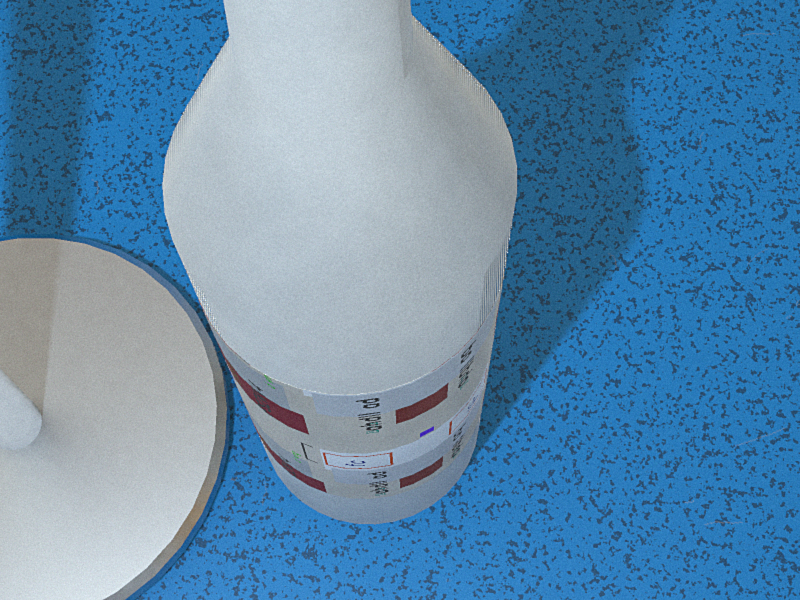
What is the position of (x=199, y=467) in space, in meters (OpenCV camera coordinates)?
(-0.067, 0.056, 0.428)

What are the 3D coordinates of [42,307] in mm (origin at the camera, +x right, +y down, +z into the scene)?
(-125, 3, 449)

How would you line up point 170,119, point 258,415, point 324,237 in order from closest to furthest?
1. point 324,237
2. point 258,415
3. point 170,119

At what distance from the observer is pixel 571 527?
17.04 inches

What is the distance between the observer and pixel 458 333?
0.285 m

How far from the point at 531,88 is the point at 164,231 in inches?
5.91

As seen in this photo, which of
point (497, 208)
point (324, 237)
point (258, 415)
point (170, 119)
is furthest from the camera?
point (170, 119)

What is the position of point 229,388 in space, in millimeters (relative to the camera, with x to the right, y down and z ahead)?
(-60, 31, 452)

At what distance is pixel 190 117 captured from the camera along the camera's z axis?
25.6 centimetres

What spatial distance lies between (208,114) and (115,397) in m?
0.216

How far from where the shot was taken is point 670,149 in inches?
19.06

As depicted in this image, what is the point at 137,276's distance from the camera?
0.453m

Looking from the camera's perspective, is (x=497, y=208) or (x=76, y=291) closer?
(x=497, y=208)

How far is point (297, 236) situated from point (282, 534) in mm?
214

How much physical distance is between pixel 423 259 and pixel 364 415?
7.1 cm

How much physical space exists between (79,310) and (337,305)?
22.0 cm

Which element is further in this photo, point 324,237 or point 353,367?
point 353,367

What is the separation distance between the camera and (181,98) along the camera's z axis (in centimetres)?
49.5

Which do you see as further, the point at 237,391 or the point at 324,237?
the point at 237,391

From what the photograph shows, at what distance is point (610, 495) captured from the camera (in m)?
0.437

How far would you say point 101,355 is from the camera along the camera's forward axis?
17.43 inches

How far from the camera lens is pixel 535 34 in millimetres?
503
